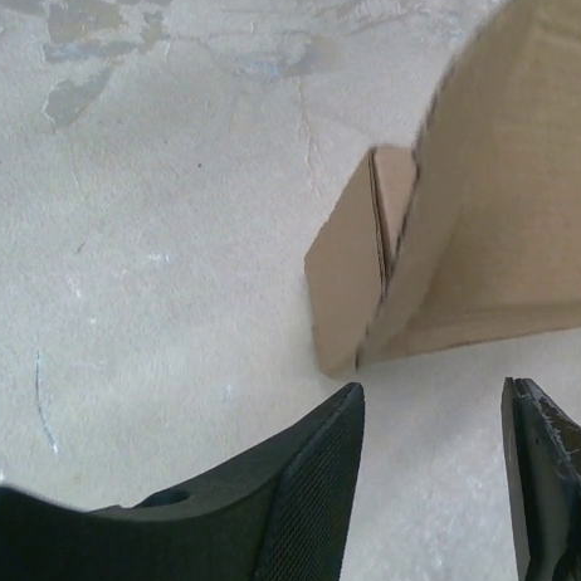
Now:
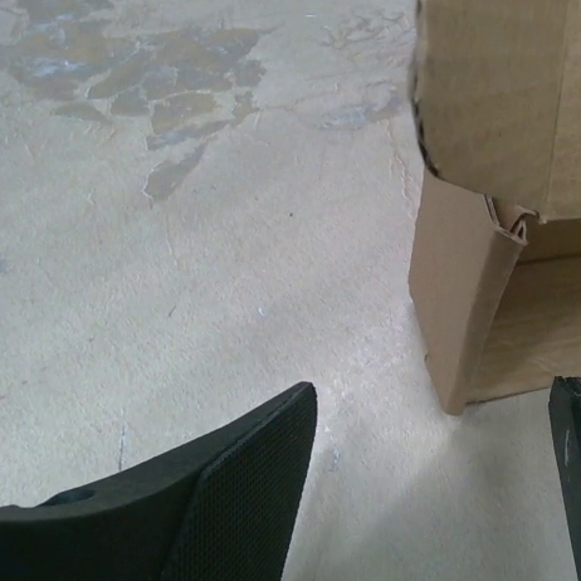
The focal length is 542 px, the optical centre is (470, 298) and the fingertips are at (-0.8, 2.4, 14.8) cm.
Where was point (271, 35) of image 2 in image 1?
out of view
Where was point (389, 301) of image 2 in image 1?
[283, 264]
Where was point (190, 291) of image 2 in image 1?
[98, 229]
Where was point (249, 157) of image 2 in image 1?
[159, 93]
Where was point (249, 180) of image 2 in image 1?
[158, 120]
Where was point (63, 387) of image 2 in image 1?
out of view
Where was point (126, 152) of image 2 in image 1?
[20, 60]
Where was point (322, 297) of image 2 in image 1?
[224, 252]
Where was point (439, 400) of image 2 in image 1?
[319, 361]
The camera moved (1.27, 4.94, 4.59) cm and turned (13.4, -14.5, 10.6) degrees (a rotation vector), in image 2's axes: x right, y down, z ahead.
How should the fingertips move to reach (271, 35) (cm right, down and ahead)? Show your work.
In image 1: out of view, so can't triangulate
Depth ≈ 26.9 cm
Right of the camera ≈ -10.0 cm
Down from the camera ≈ -13.2 cm
Offset = (right, down, depth) - fingertips = (-10.0, -13.2, 26.9) - (-0.8, 2.4, 14.8) = (-9.2, -15.6, 12.1) cm
Between the fingers? no
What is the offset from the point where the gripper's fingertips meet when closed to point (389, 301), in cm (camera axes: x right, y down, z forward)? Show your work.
In image 1: (283, 264)
Lens distortion: small
Without the rotation = (283, 264) rotated by (-13.4, 14.5, -10.6) degrees = (433, 412)
Shift in y = 412 - 301 = 111 px
Pixels from centre = 412 - 298 = 114 px
Depth = (focal length · move down - pixels from centre · move ahead) / shift = (542 · 4.94 - 114 · 4.59) / 111 = (2677.48 - 523.26) / 111 = 2154.22 / 111 = 19.4 cm
Right of the camera = (x - centre x) · depth / focal length = (389 - 470) · 19.4 / 542 = -2.9 cm
Down from the camera = (y - centre y) · depth / focal length = (301 - 298) · 19.4 / 542 = 0.1 cm
Offset = (right, down, depth) - fingertips = (-2.9, 0.1, 19.4) - (-0.8, 2.4, 14.8) = (-2.1, -2.3, 4.6) cm
Between the fingers? no
